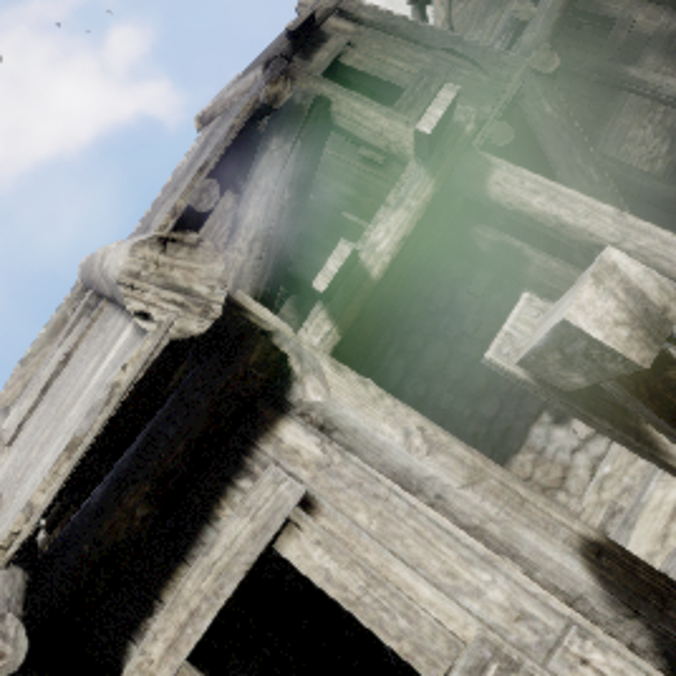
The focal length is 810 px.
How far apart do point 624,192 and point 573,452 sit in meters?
10.1

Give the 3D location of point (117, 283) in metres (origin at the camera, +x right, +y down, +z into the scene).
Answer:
(-1.16, -0.28, 4.11)

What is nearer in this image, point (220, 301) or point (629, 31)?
point (220, 301)

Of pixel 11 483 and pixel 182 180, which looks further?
pixel 182 180

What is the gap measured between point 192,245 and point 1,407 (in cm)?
632

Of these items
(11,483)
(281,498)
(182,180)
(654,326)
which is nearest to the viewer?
(654,326)

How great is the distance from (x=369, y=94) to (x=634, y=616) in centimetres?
908

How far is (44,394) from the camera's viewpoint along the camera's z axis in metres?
7.33

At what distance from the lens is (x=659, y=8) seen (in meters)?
18.0

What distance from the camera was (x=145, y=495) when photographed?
14.5 ft

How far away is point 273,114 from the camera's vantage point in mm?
7509

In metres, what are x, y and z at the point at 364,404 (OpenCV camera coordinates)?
(0.10, 0.32, 4.46)

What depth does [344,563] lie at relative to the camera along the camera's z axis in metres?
4.34

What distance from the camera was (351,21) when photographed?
10203 millimetres

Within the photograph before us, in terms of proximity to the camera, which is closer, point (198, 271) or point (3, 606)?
point (3, 606)

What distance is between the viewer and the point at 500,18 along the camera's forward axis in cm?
1853

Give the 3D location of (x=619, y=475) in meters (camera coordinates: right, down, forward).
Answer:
(2.54, 1.21, 8.83)

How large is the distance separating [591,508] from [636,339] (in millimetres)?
7217

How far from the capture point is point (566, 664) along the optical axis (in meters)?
4.23

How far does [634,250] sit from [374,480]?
3.66m

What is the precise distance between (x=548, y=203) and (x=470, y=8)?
13144 mm

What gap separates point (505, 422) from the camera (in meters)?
9.06

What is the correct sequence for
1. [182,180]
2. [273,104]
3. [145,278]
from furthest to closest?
[182,180] → [273,104] → [145,278]
